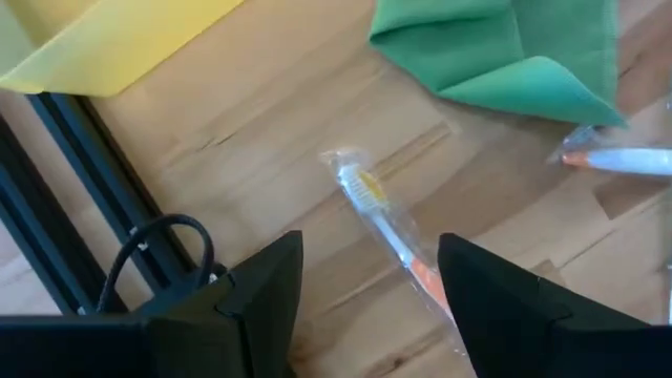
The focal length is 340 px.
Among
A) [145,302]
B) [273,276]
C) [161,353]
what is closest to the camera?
[161,353]

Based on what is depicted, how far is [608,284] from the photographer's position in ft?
0.640

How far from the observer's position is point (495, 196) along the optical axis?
0.196 metres

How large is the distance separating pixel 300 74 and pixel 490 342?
170mm

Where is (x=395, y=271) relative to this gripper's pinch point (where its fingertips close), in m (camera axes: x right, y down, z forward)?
(0.023, 0.027, 0.089)

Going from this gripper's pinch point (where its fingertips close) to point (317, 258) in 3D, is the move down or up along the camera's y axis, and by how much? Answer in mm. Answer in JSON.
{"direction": "down", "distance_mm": 20}

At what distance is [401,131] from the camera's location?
0.646 ft

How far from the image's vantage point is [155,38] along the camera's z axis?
19.1 centimetres

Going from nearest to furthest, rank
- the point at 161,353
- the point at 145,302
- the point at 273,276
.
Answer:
the point at 161,353 → the point at 273,276 → the point at 145,302

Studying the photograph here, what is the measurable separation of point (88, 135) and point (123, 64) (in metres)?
0.046

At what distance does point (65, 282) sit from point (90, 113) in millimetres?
98

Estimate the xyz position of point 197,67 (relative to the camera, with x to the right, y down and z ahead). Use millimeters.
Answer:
(-83, -73, 199)

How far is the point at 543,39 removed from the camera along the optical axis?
0.191 metres

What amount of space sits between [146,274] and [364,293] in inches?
4.88

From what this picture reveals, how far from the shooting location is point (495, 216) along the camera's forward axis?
0.645ft

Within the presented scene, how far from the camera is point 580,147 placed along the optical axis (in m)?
0.193

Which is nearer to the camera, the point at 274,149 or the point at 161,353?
the point at 161,353

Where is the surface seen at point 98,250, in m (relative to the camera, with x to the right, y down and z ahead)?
(-0.139, 0.034, 0.195)

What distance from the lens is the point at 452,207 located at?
7.76 inches

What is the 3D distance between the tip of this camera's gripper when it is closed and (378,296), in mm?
100

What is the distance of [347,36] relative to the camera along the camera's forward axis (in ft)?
0.643

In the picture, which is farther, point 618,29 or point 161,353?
point 618,29

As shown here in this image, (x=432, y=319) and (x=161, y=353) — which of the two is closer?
(x=161, y=353)

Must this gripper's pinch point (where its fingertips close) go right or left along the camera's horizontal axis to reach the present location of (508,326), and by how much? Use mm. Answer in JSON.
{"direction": "right", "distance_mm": 24}

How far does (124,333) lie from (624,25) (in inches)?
10.50

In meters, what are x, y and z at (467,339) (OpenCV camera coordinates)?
(0.032, 0.037, 0.084)

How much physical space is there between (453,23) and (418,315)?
0.547ft
